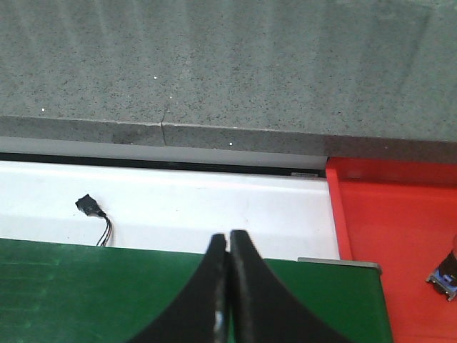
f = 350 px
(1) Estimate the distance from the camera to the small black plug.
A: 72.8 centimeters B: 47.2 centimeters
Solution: B: 47.2 centimeters
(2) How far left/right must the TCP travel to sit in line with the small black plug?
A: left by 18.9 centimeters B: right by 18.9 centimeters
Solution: A: left by 18.9 centimeters
